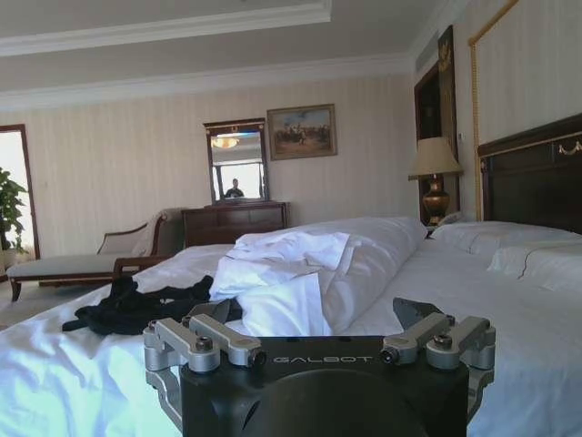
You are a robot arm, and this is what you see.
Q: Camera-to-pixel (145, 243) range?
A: 3.87 meters
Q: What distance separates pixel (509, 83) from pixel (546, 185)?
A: 0.74 meters
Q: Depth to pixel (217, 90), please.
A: 4.27 meters
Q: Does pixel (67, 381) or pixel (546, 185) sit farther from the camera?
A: pixel (546, 185)
